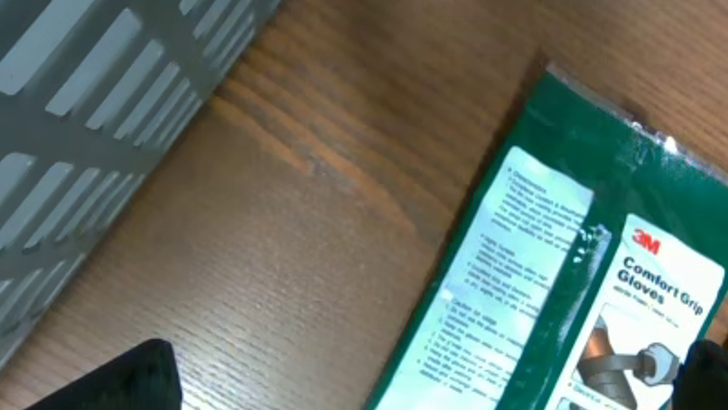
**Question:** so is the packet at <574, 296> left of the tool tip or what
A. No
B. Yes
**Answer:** A

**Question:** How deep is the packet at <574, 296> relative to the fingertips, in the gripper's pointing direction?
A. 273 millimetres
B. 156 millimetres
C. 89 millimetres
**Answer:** B

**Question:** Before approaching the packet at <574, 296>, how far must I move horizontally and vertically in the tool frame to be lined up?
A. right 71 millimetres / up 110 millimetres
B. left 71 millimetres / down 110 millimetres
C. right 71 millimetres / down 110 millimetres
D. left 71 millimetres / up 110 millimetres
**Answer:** C

